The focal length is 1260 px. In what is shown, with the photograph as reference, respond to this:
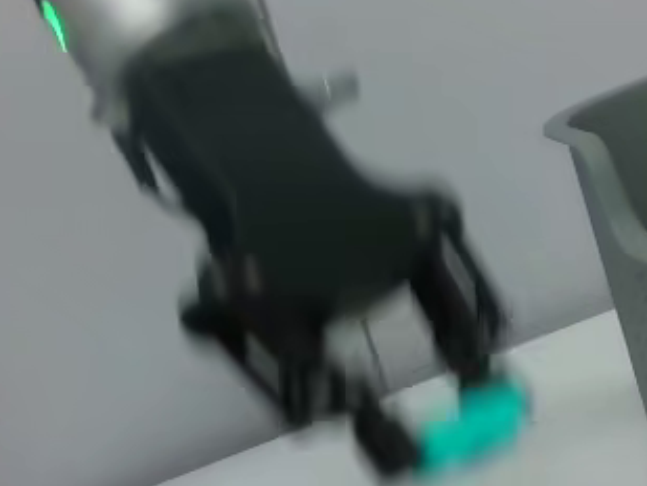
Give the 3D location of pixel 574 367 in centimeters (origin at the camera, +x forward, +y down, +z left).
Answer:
(77.7, 7.6, -15.4)

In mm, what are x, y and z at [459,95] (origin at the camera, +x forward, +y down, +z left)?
(831, -95, -88)

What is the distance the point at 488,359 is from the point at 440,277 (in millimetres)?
35

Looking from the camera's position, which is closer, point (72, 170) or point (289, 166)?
point (289, 166)

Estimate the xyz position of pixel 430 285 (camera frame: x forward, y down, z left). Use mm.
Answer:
(438, 15, -37)

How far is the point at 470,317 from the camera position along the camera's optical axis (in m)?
0.438

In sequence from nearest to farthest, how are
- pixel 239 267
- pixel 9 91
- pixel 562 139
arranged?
pixel 239 267
pixel 562 139
pixel 9 91

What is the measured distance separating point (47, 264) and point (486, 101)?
0.990 ft

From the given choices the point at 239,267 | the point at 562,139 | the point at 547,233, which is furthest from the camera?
the point at 547,233

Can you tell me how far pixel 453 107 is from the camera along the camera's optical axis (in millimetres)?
831

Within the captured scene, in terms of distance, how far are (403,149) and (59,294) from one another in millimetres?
239

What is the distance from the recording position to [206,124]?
0.428 meters

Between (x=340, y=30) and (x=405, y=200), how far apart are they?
0.393 metres

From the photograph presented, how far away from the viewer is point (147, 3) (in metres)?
0.444

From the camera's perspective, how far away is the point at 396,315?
847 millimetres

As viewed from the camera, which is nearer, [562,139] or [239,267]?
[239,267]

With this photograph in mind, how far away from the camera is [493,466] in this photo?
0.680m

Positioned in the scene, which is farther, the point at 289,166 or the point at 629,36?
the point at 629,36

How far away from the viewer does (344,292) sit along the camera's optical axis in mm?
407

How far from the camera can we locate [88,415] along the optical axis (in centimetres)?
81.3

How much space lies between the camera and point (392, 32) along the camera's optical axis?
813 millimetres

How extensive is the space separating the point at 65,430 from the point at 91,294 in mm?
92

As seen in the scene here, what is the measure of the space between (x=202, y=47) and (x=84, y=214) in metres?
0.364
